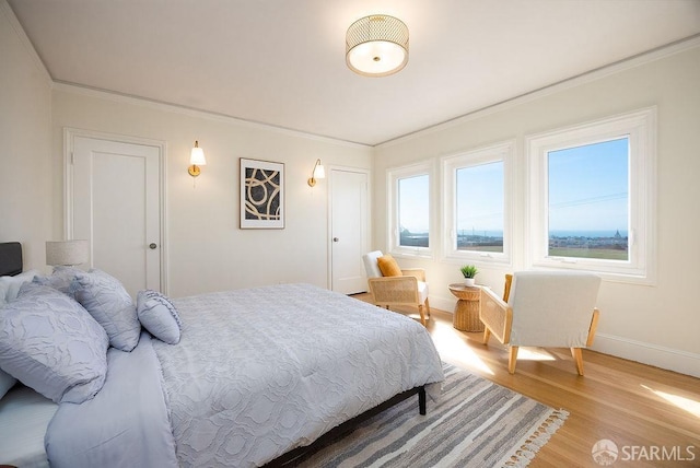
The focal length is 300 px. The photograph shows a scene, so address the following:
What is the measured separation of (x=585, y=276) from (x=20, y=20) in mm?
4506

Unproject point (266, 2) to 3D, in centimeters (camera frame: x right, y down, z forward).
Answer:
(-55, -153, 200)

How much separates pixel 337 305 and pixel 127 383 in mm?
1356

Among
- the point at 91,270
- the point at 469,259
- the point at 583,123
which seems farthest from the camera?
the point at 469,259

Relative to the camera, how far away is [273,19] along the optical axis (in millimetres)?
2154

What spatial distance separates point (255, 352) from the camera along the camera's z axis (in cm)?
146

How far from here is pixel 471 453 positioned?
5.32ft

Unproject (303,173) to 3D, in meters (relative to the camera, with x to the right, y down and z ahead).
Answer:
(-0.72, -0.94, 4.67)

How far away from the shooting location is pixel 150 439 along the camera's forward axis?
1.03m

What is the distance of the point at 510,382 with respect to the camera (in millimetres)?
2344

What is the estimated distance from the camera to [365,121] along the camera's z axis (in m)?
4.23

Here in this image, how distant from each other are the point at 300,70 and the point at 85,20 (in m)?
1.57

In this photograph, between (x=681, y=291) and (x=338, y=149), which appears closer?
(x=681, y=291)

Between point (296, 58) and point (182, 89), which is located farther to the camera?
point (182, 89)

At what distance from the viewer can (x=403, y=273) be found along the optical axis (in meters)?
4.25

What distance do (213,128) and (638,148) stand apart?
4.54 metres

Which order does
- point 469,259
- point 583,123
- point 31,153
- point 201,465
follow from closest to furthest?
1. point 201,465
2. point 31,153
3. point 583,123
4. point 469,259

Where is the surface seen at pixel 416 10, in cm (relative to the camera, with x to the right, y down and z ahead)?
(45, -152, 206)

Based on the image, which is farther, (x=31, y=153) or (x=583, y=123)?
(x=583, y=123)

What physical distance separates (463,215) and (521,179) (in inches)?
35.8

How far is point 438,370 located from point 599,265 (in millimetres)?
2253

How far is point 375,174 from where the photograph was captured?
5480 mm

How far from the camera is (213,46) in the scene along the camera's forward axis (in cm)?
246
